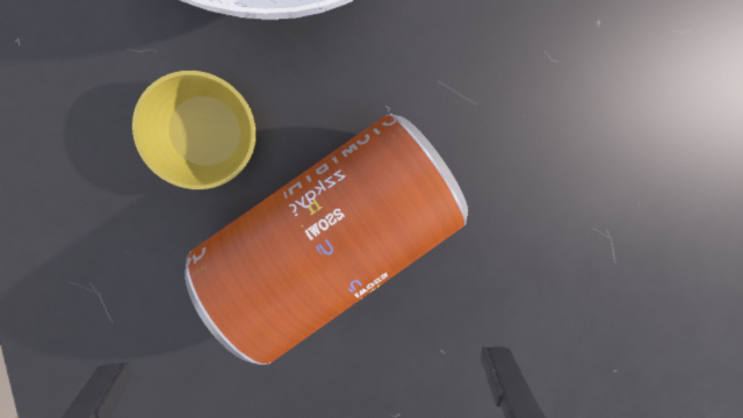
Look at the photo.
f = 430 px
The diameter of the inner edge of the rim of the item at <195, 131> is 5.1 cm.
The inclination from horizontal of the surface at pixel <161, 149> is 61 degrees.
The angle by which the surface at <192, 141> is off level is 0 degrees.
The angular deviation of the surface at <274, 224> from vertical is 43 degrees.
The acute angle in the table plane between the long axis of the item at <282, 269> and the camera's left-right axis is 34 degrees.
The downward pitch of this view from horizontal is 77 degrees.
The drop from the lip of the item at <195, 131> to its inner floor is 2.0 cm.
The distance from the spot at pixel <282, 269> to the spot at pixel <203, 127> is 9.5 cm.
